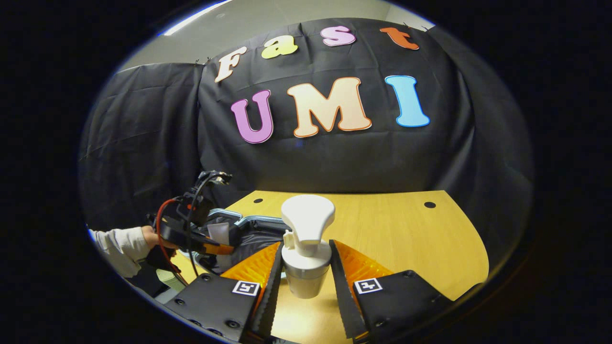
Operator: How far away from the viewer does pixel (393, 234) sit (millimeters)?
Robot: The depth is 421 millimeters.
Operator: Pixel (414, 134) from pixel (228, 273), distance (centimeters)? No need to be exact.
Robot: Around 82 centimeters, point to point.
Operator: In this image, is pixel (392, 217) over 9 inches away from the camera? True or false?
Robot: True.
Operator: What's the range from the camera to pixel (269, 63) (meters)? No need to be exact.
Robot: The depth is 0.66 meters.
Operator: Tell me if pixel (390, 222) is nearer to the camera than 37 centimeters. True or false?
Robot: False.
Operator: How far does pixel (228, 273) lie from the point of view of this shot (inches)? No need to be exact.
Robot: Its depth is about 3 inches.
